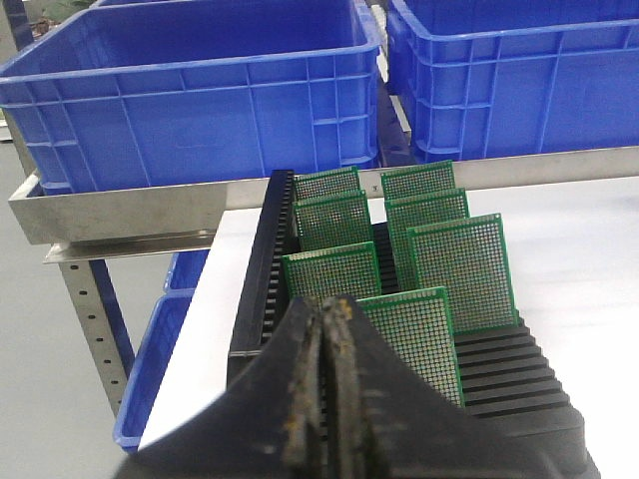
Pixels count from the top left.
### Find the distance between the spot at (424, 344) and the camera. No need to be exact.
26 centimetres

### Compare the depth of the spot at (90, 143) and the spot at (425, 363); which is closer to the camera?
the spot at (425, 363)

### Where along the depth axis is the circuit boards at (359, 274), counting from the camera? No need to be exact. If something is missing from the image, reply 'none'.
32 centimetres

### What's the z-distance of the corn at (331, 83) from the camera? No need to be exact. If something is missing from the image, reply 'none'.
none

